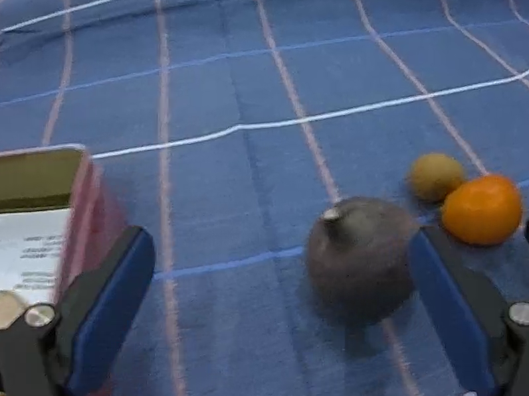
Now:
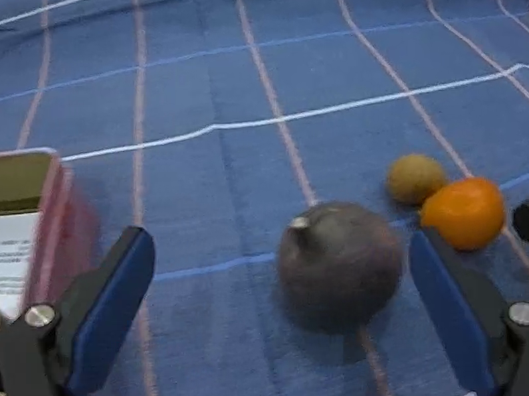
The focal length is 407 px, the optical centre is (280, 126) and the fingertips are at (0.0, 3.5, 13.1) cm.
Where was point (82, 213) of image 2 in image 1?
[111, 210]
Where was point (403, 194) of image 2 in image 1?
[424, 192]
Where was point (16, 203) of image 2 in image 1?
[42, 200]
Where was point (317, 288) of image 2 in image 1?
[344, 281]
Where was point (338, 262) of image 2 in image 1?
[367, 253]
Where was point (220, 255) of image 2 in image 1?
[247, 250]
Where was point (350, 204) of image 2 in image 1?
[376, 199]
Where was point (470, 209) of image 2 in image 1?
[489, 204]
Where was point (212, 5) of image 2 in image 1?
[234, 9]
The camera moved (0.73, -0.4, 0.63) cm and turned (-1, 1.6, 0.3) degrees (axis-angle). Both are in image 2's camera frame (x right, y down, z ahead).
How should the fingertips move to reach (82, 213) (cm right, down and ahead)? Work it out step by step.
Match in image 1: (111, 210)
Lens distortion: too large to triangulate
Depth by eye ≈ 17.6 cm
Right of the camera ≈ -9.5 cm
Down from the camera ≈ 4.2 cm
From the fingertips = (right, down, depth) - fingertips = (-9.5, 4.2, 17.6) - (0.0, 3.5, 13.1) = (-9.5, 0.7, 4.5) cm
Would the fingertips close on that exact spot? no
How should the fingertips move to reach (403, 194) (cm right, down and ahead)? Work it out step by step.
Match in image 1: (424, 192)
Lens distortion: too large to triangulate
Depth by eye ≈ 19.0 cm
Right of the camera ≈ 6.0 cm
Down from the camera ≈ 3.3 cm
From the fingertips = (right, down, depth) - fingertips = (6.0, 3.3, 19.0) - (0.0, 3.5, 13.1) = (6.0, -0.2, 5.9) cm
Would the fingertips close on that exact spot? no
